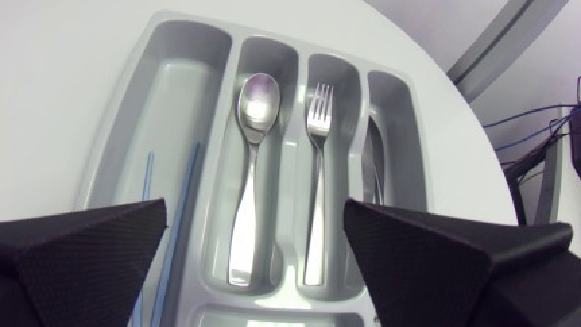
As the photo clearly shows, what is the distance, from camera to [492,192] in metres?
0.375

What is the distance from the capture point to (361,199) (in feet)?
0.898

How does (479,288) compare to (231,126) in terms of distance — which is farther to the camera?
(231,126)

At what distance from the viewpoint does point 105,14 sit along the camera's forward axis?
30.0 cm

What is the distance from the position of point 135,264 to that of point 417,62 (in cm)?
47.9

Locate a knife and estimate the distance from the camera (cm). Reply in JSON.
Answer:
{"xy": [375, 172], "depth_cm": 31.5}

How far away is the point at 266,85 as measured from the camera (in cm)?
29.3

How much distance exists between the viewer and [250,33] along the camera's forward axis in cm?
27.0

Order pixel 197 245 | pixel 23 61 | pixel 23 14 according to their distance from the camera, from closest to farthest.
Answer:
pixel 197 245
pixel 23 61
pixel 23 14

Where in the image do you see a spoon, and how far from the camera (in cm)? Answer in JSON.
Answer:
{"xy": [255, 103], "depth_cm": 28.7}

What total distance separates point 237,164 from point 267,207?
4.8cm

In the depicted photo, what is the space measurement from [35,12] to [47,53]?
0.097 meters

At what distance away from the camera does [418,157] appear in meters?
0.282

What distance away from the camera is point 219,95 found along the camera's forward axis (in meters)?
0.237

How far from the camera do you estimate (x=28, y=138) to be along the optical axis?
0.212 m

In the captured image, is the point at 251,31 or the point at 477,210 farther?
the point at 477,210

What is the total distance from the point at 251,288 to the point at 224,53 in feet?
0.702

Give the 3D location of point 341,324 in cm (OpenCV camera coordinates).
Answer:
(4.4, 13.1, 22.1)

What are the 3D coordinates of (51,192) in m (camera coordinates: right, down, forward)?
(-0.203, 0.032, 0.205)

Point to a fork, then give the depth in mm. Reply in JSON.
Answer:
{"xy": [318, 108], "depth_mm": 315}
